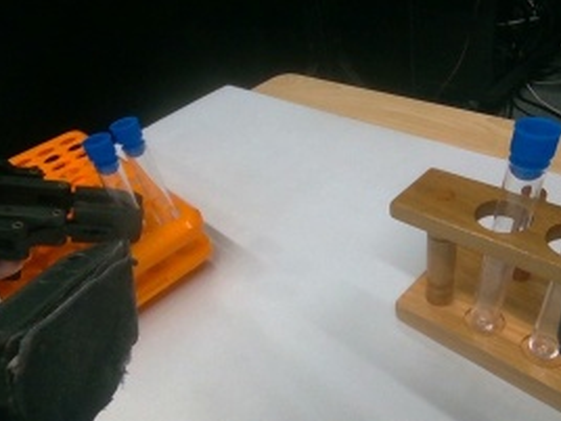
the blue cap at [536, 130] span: 0.022 m
